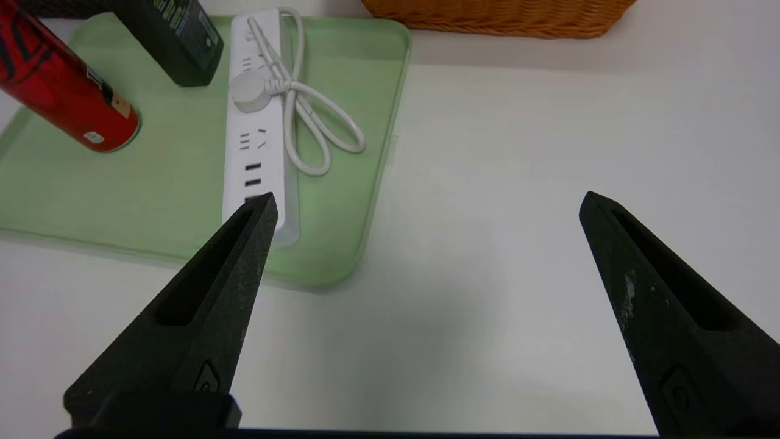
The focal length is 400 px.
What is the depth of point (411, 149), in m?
0.33
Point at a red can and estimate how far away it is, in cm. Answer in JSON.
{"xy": [50, 80], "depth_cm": 29.4}
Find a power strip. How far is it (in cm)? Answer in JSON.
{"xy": [261, 171], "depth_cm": 29.7}
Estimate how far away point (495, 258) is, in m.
0.28
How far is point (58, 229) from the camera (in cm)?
33.7
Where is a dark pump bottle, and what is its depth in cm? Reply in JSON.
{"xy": [169, 23], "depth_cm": 32.8}
